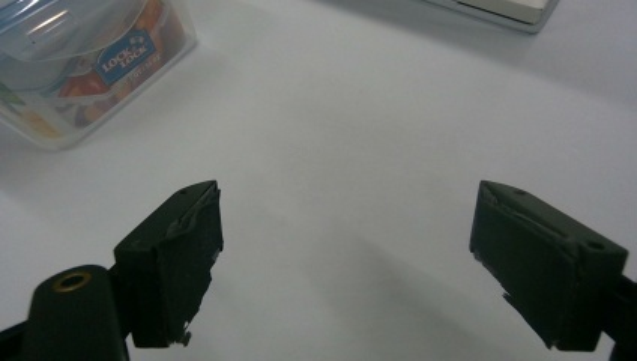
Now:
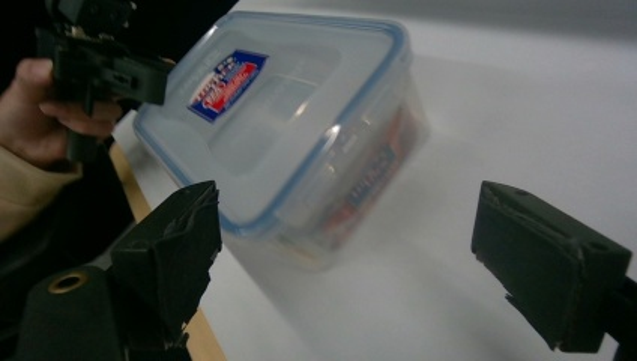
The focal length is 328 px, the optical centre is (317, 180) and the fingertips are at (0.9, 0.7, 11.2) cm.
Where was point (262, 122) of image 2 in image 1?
out of view
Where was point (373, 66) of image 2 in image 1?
out of view
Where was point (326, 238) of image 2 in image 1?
[69, 108]
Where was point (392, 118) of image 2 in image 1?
[149, 2]
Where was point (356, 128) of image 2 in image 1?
out of view
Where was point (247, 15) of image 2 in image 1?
out of view
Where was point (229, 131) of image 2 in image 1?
out of view
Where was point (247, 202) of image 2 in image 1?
out of view
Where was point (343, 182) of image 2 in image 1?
[86, 41]
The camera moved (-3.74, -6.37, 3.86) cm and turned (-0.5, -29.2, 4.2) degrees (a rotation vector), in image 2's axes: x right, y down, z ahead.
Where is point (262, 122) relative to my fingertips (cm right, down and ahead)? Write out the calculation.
In image 1: out of view, so can't triangulate
Depth ≈ 16.2 cm
Right of the camera = (x - centre x) * depth / focal length = (262 - 317) * 16.2 / 328 = -2.7 cm
Down from the camera = (y - centre y) * depth / focal length = (122 - 180) * 16.2 / 328 = -2.9 cm
From the fingertips = (right, down, depth) - fingertips = (-2.7, -2.9, 16.2) - (0.9, 0.7, 11.2) = (-3.6, -3.6, 5.0) cm
Between the fingers? no
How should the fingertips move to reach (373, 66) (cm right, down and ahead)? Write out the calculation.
In image 1: out of view, so can't triangulate
Depth ≈ 14.3 cm
Right of the camera = (x - centre x) * depth / focal length = (373 - 317) * 14.3 / 328 = 2.4 cm
Down from the camera = (y - centre y) * depth / focal length = (66 - 180) * 14.3 / 328 = -5.0 cm
From the fingertips = (right, down, depth) - fingertips = (2.4, -5.0, 14.3) - (0.9, 0.7, 11.2) = (1.5, -5.7, 3.1) cm
Between the fingers? no
